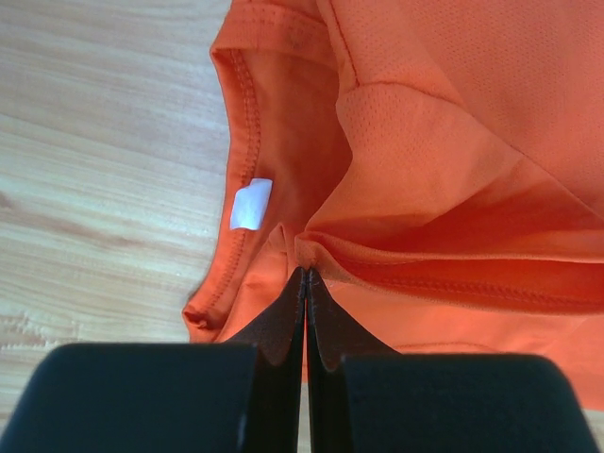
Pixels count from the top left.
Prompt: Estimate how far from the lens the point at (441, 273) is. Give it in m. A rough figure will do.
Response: About 0.17 metres.

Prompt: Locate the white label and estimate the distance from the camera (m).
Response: (251, 205), 0.17 metres

